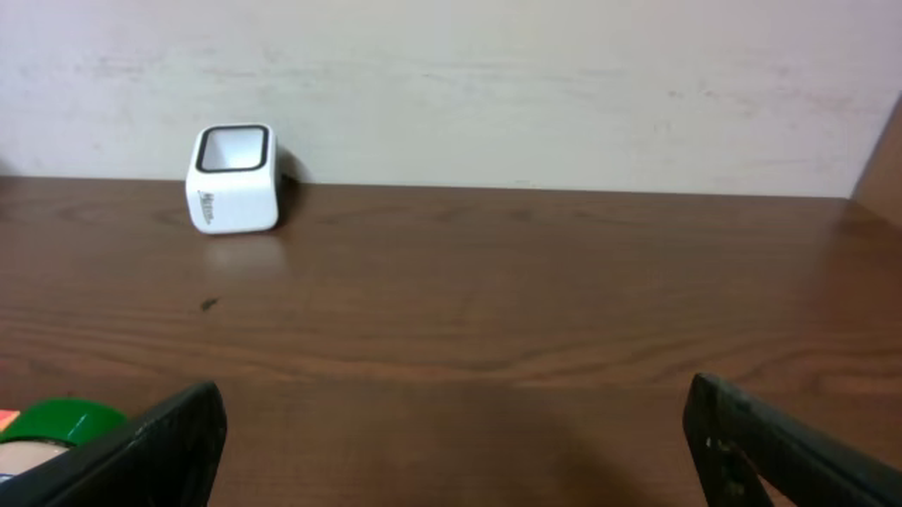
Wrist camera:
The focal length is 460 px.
* **wrist-cam gripper alignment to the green lid:** 17.6cm to the left, 8.7cm down
* **forward end effector travel left to the green lid:** 8.5cm
